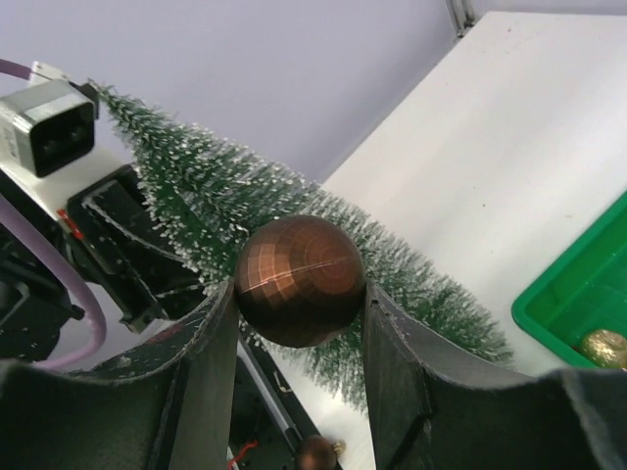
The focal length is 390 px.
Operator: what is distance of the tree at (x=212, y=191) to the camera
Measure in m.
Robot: about 0.184 m
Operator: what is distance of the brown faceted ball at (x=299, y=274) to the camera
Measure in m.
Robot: about 0.128 m
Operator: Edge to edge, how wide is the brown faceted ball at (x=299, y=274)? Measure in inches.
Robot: about 1.8 in
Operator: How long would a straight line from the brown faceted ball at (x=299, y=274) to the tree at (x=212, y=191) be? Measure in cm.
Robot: about 7.9 cm
